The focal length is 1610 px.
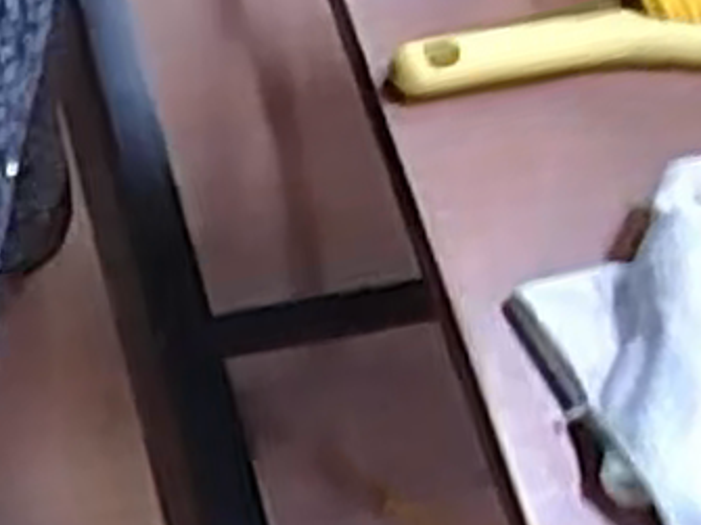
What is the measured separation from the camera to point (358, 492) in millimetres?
1366

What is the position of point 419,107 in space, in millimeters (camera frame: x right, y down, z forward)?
(32, -73, 778)

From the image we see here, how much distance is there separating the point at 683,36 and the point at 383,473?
2.057 ft

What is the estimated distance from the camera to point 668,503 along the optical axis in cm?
69.6

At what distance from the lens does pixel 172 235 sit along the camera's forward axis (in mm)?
1432

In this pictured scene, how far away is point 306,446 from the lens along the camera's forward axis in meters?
1.377

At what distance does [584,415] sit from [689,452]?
0.046 m

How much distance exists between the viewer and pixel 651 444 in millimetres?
699

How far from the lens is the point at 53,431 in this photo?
1.380m

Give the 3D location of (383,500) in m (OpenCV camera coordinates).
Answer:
(0.027, 0.201, 1.354)

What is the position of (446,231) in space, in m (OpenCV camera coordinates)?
(0.044, -0.014, 0.757)

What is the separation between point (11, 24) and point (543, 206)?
1.106 feet

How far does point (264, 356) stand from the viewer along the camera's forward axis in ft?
4.573

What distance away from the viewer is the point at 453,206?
29.94 inches

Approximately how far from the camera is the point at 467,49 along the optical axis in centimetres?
78.3
